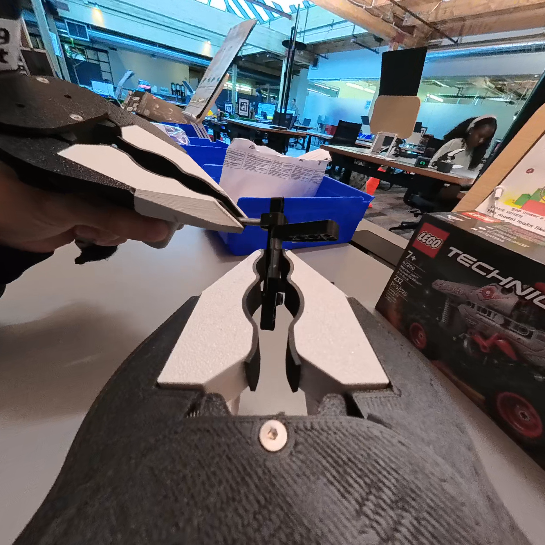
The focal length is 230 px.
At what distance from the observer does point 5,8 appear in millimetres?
116

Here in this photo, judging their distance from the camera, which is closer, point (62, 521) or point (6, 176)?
point (62, 521)

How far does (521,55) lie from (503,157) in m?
7.397

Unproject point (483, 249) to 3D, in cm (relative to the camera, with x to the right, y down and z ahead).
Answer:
(18.8, -2.1, 20.9)

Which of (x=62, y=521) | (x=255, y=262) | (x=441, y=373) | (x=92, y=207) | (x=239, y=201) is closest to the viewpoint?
(x=62, y=521)

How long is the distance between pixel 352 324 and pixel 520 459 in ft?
0.812

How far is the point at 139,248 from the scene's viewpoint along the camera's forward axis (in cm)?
37.2

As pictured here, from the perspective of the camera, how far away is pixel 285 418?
5.3 cm

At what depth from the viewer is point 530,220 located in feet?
0.903

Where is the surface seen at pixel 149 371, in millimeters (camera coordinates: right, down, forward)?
(-35, 28, 66)

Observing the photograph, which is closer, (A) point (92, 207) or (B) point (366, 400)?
(B) point (366, 400)

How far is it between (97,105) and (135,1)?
765.1cm

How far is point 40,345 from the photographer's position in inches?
8.41

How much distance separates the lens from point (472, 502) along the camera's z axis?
44 mm

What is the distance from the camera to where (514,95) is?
4840 millimetres

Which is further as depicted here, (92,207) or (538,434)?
(538,434)

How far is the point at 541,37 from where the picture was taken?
4172 millimetres

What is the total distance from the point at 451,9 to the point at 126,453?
26.286ft

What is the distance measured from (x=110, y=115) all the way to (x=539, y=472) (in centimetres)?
41.5

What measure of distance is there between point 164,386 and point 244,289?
1.79 inches

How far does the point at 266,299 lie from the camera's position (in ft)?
0.451

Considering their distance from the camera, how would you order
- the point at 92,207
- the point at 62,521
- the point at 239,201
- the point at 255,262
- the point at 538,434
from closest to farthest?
1. the point at 62,521
2. the point at 255,262
3. the point at 92,207
4. the point at 538,434
5. the point at 239,201

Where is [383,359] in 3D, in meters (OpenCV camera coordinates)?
(0.033, 0.026, 0.070)
